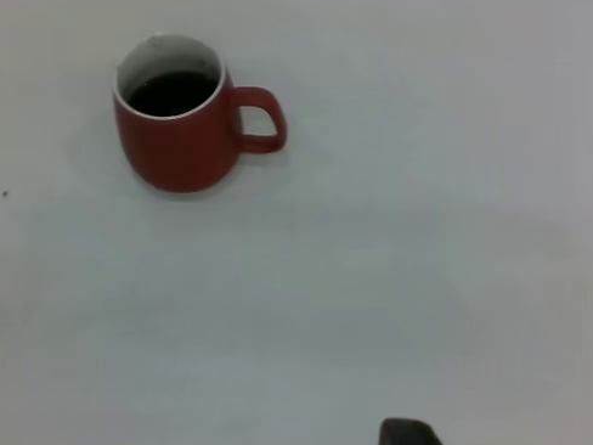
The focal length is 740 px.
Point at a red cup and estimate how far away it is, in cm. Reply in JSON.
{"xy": [185, 152], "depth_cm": 52.3}
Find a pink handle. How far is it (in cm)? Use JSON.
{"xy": [260, 97], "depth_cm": 54.8}
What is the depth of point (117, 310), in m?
0.52
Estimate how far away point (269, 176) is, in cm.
57.2
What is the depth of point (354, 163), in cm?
57.4
